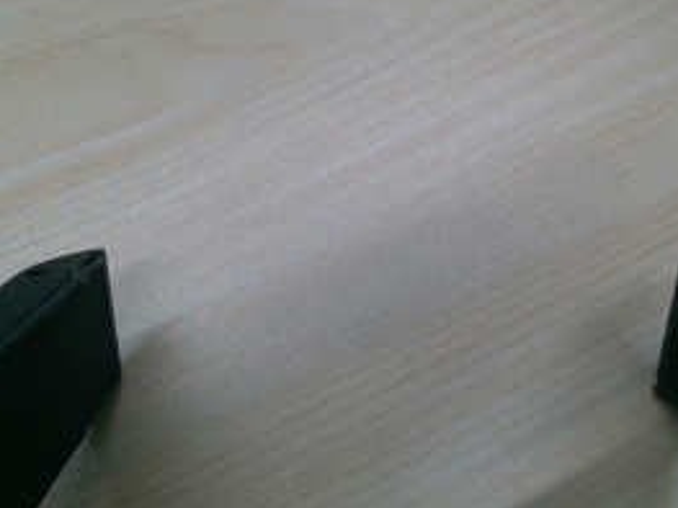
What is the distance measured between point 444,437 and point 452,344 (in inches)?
0.65

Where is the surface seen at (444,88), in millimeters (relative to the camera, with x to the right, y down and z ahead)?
(24, -38, 127)

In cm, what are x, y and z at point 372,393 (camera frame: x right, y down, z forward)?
(0.6, 2.5, 10.0)

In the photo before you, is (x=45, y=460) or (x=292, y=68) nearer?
(x=45, y=460)

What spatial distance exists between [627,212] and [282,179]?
0.071 m

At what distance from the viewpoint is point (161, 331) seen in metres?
0.105

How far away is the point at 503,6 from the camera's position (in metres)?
0.137

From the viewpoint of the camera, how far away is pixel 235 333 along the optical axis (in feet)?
0.343

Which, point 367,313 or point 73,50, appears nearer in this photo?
point 367,313

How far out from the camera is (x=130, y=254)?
111 mm

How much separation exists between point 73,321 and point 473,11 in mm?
115

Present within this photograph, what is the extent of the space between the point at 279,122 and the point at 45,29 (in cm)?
6.5

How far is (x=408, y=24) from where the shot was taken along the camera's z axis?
0.443ft

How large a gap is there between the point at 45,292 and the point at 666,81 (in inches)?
5.27

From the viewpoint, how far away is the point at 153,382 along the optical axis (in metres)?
0.101

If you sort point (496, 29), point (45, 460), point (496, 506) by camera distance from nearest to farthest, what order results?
1. point (45, 460)
2. point (496, 506)
3. point (496, 29)

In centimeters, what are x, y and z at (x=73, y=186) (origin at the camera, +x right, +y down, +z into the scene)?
(-5.6, -1.4, 11.7)

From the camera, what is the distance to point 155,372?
102mm

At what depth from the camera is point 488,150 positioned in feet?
0.394

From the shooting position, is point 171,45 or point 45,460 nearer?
point 45,460

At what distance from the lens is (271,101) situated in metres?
0.126

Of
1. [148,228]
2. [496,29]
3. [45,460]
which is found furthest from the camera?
[496,29]

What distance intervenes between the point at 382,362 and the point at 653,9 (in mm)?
112
